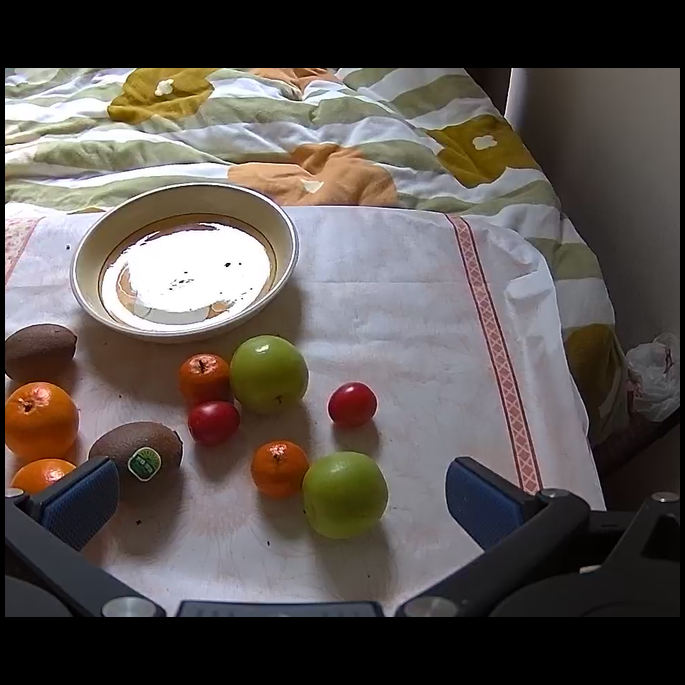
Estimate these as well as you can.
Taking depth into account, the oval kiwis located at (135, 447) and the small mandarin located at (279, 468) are 0.09 metres apart.
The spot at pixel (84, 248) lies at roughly 0.41 metres from the camera.
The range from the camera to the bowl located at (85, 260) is 0.41 metres.
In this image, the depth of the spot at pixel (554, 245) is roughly 0.73 metres.
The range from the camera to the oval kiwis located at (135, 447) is 0.29 metres.
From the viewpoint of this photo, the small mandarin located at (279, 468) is 0.31 metres away.
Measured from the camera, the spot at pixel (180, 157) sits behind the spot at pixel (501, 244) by 0.39 metres.
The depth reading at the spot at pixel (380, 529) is 0.32 metres.
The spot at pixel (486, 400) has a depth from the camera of 0.39 metres.
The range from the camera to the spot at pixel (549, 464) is 0.35 metres.
